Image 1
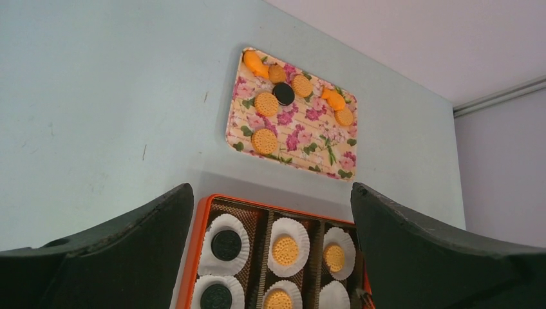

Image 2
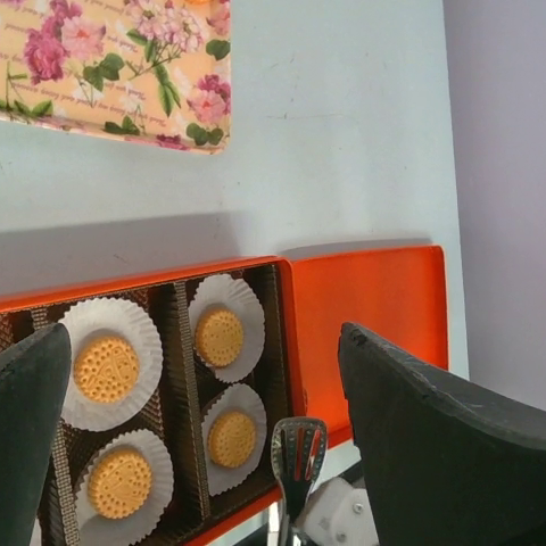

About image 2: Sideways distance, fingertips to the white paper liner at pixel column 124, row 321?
5.9 cm left
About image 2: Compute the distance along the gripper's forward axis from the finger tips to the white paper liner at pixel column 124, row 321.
around 12.0 cm
